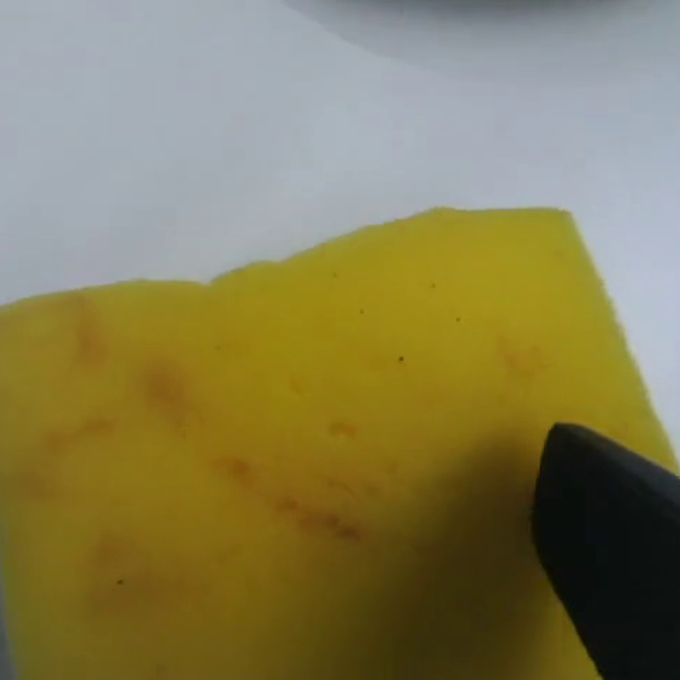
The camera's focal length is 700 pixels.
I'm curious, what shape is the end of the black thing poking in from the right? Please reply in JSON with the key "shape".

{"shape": "tapered with a blunt, rounded tip"}

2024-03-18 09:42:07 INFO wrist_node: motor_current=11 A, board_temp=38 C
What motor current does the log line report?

The log line reports a motor current of 11 A.

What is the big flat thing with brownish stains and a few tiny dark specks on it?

It looks like a sponge.

distance left right from fingers to the yellow sponge at pixel (289, 424)?

0.007 m right to line up with the yellow sponge at pixel (289, 424).

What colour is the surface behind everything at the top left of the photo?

It is a pale greyish white.

